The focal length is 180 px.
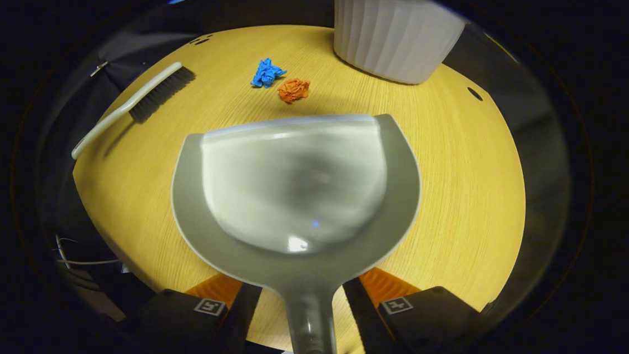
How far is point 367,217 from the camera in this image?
15.0 cm

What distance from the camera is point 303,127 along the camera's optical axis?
17.2 centimetres

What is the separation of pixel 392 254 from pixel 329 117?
0.540 ft

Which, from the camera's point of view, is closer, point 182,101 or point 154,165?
point 154,165

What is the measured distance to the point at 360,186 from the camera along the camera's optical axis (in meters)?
0.159

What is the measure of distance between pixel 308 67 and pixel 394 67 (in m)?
0.132

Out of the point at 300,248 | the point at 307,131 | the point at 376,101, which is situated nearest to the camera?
the point at 300,248

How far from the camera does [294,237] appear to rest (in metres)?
0.142

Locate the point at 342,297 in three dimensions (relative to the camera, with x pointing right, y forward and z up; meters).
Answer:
(0.028, 0.123, -0.120)

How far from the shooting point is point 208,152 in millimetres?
167

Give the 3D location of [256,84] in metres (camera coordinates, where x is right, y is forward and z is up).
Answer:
(-0.076, 0.202, 0.145)

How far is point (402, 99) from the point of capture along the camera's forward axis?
21.3 centimetres

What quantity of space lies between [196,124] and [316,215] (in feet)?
0.641

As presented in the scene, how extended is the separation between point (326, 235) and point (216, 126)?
7.28 inches

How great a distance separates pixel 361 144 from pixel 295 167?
70mm

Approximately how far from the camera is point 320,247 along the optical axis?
0.458ft

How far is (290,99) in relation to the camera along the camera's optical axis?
19.5cm

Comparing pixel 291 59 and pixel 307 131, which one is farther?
pixel 291 59

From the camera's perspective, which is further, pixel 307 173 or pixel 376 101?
pixel 376 101

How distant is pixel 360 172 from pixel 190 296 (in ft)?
0.565

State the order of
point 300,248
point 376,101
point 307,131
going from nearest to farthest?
point 300,248 < point 307,131 < point 376,101

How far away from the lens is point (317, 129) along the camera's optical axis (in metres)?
0.173

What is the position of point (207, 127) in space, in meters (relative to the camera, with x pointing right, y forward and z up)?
(-0.131, 0.183, 0.071)
